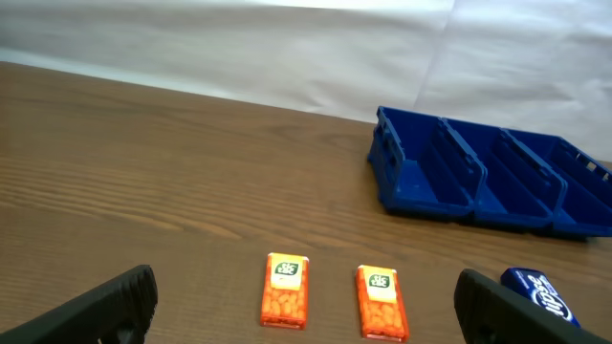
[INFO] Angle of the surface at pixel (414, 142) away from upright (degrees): 3°
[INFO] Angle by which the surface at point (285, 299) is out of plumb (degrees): 87°
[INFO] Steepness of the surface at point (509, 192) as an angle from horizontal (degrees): 86°
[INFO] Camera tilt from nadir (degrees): 56°
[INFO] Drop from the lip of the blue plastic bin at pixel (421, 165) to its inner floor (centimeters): 8.1 cm
